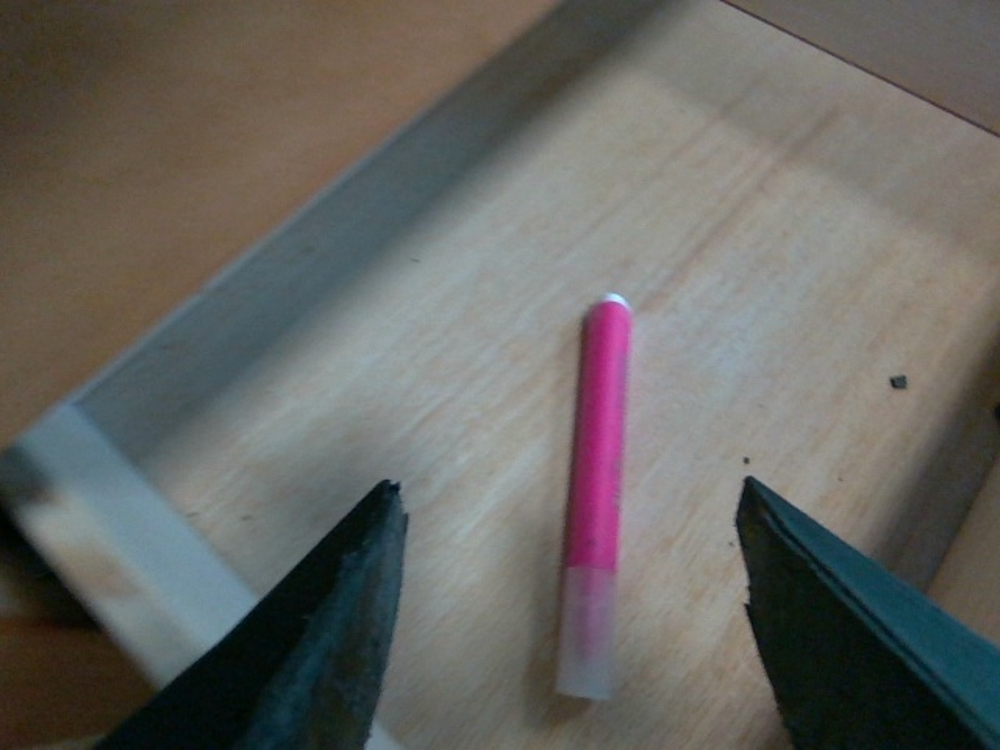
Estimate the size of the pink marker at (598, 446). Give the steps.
True span ≈ 13.0 cm
Edge pixels: (583, 695), (608, 296)
Apparent span = √((608 − 583)² + (695 − 296)²) = 400 px
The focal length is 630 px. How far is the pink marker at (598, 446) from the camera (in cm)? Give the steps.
Distance from the camera = focal length × true span ÷ apparent span = 630 × 13.0 ÷ 400 = 20.5 cm
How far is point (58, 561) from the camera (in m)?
0.127
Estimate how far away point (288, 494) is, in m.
0.201
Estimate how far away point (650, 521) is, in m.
0.200
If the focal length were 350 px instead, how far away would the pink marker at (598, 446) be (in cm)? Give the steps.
Distance from the camera = focal length × true span ÷ apparent span = 350 × 13.0 ÷ 400 = 11.4 cm
